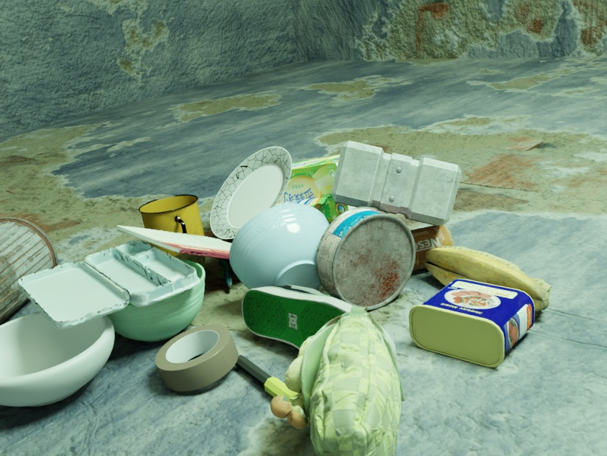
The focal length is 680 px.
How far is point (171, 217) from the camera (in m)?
1.102
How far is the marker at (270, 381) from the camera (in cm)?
75.7
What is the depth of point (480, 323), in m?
0.754
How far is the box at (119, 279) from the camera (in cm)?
86.9
